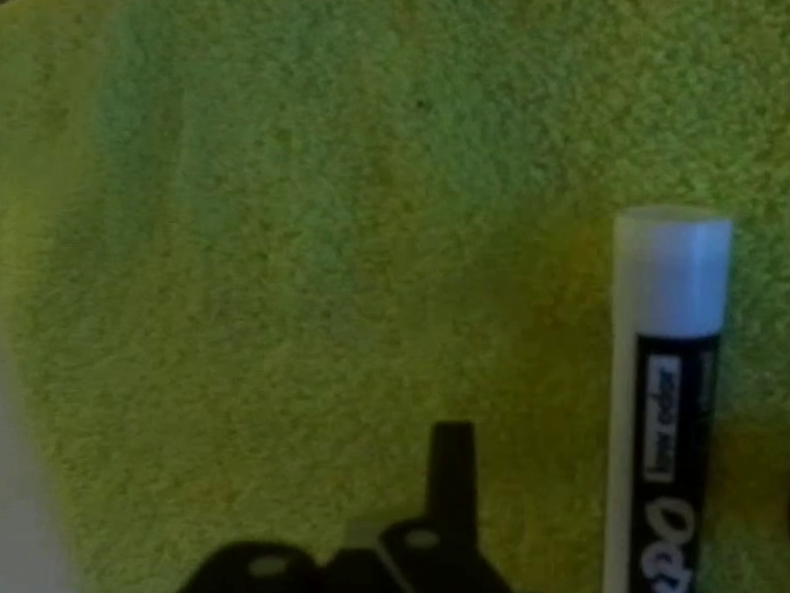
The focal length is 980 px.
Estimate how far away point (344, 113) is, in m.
0.20
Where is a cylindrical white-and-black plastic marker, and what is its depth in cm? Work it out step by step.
Location: (668, 238)
Opposite edges: (609, 450), (707, 454)
Span in the image = sqrt((707 - 609)**2 + (454 - 450)**2) = 98 px
Real span ~ 1.8 cm
Distance = focal length * real span / span in the image = 980 * 1.8 / 98 = 18.0 cm
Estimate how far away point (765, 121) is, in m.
0.16
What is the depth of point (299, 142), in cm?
20.3
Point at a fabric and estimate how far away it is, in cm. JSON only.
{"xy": [311, 124], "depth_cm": 20.0}
